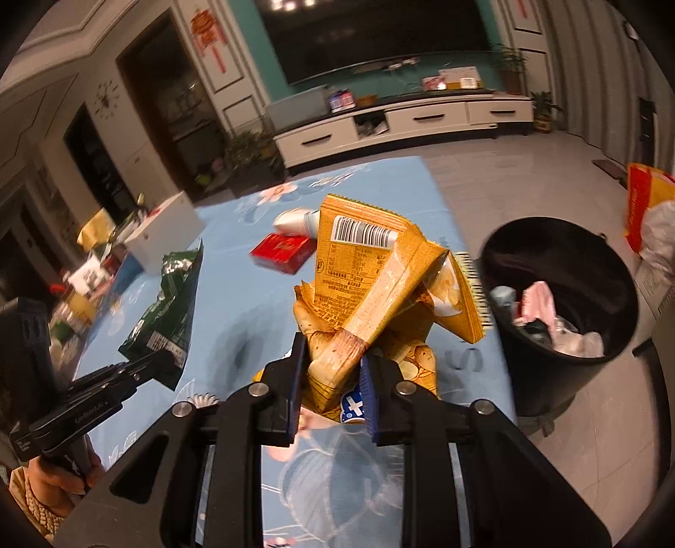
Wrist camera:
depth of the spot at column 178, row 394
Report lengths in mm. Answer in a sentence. The distance between the lens and the spot at column 178, row 394 is 256 mm.
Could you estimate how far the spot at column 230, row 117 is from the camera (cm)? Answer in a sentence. Seen from the camera, the spot at column 230, row 117 lies at a depth of 185.8 cm.
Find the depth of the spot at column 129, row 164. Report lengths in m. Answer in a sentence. The z-distance from the camera to the spot at column 129, row 164 is 2.153 m.
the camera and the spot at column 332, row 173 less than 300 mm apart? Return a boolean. false
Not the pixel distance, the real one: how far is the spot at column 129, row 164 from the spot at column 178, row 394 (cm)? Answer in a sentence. The distance from the spot at column 129, row 164 to the spot at column 178, row 394 is 326.7 cm.
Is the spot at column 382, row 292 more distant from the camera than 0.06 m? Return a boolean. true
